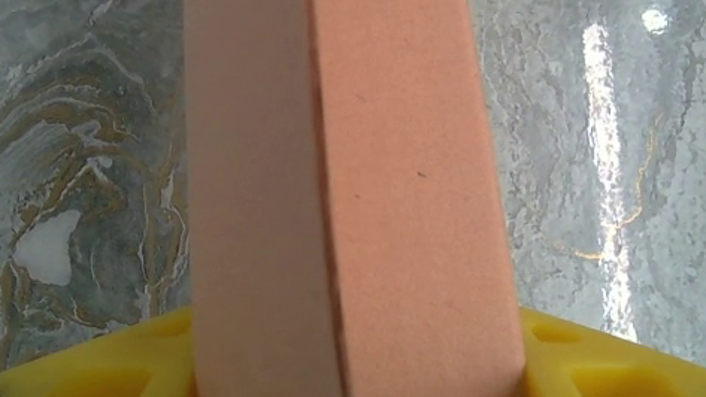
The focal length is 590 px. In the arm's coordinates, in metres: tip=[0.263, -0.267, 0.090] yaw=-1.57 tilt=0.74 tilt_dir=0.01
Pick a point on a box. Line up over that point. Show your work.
Box: pixel (357, 333)
Spot straight below the gripper: (361, 339)
Error right in the image ≈ 0.000 m
Error up in the image ≈ 0.003 m
Image right, in the arm's axes = (cos(yaw), sin(yaw)) = (cos(-1.57), sin(-1.57)) = (0.001, -1.000)
Image up, in the arm's axes = (-sin(yaw), cos(yaw)) = (1.000, 0.001)
Move = error right × image right + error up × image up = 0.000 × (0.001, -1.000) + 0.003 × (1.000, 0.001) = (0.003, 0.000) m
Target = tip + move = (0.263, -0.267) + (0.003, 0.000) = (0.266, -0.267) m
Distance to move = √(0.003² + 0.000²) = 0.003 m
Lined up already (within 0.02 m)? 0.003 < 0.02, so yes
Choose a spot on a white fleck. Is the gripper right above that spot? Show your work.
White fleck: pixel (42, 252)
Spot straight below the gripper: (361, 339)
Error right in the image ≈ -0.094 m
Error up in the image ≈ 0.018 m
Image right, in the arm's axes = (cos(yaw), sin(yaw)) = (cos(-1.57), sin(-1.57)) = (0.001, -1.000)
Image up, in the arm's axes = (-sin(yaw), cos(yaw)) = (1.000, 0.001)
Move = error right × image right + error up × image up = -0.094 × (0.001, -1.000) + 0.018 × (1.000, 0.001) = (0.018, 0.094) m
Target = tip + move = (0.263, -0.267) + (0.018, 0.094) = (0.281, -0.173) m
Distance to move = √(0.018² + 0.094²) = 0.096 m
Lined up (within 0.02 m)? 0.096 ≥ 0.02, so no
